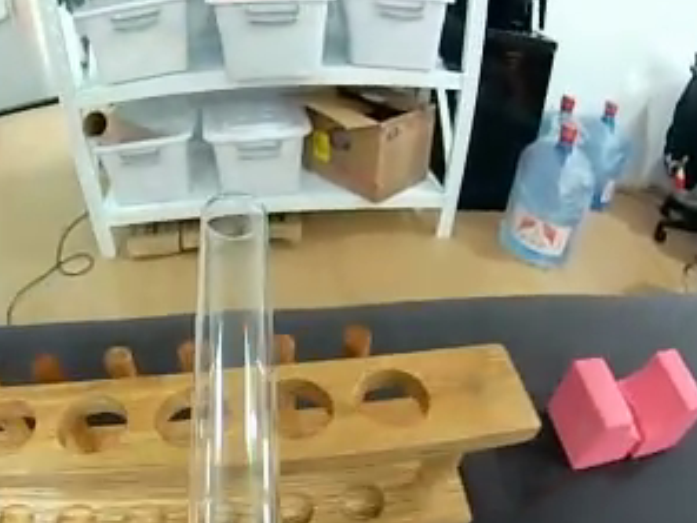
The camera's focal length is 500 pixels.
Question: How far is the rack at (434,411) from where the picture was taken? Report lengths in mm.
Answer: I'd estimate 141 millimetres.

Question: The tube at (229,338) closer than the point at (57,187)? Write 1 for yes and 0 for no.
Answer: 1

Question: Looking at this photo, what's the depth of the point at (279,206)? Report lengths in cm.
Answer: I'd say 152.4 centimetres.

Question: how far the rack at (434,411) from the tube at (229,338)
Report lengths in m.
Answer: Roughly 0.066 metres in a straight line.

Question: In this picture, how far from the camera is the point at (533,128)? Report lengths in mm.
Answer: Around 1693 millimetres.

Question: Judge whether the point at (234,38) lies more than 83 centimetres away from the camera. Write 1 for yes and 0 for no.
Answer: 1

